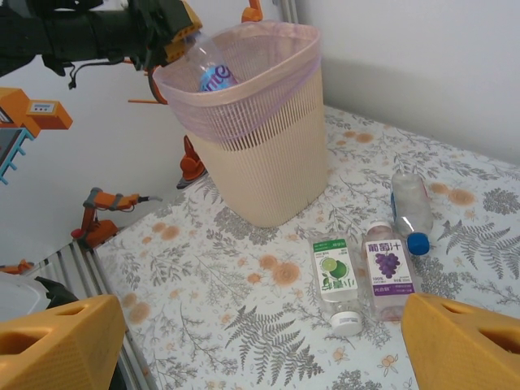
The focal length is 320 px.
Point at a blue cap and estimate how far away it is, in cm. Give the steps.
Position in the image: (418, 241)
Endpoints: (418, 232), (418, 255)
Size in pixels = 255 - 232 = 23 px
Real size: about 3.4 cm
Distance = focal length * real size / size in pixels = 320 * 3.4 / 23 = 47.3 cm
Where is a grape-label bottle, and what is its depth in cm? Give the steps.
Position in the image: (385, 253)
Endpoints: (379, 221), (399, 319)
Size in pixels = sqrt((399 - 379)^2 + (319 - 221)^2) = 100 px
Real size: about 15.1 cm
Distance = focal length * real size / size in pixels = 320 * 15.1 / 100 = 48.3 cm
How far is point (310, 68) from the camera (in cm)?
47.8
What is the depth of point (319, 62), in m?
0.492
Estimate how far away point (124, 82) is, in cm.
67.9
